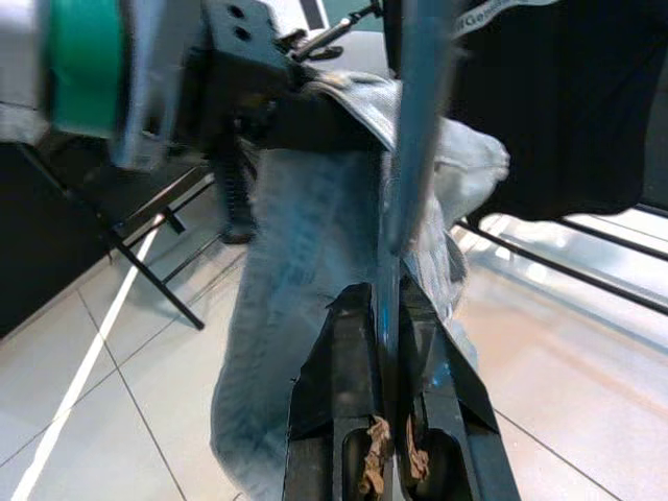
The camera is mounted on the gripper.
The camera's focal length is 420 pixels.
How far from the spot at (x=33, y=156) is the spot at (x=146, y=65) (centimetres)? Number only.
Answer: 88.9
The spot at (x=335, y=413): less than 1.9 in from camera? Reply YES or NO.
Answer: NO
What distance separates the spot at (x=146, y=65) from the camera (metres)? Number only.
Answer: 0.133
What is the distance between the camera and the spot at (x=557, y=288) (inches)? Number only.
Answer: 34.7
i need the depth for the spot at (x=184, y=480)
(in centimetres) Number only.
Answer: 86.1
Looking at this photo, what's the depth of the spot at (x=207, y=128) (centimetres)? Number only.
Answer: 15.7
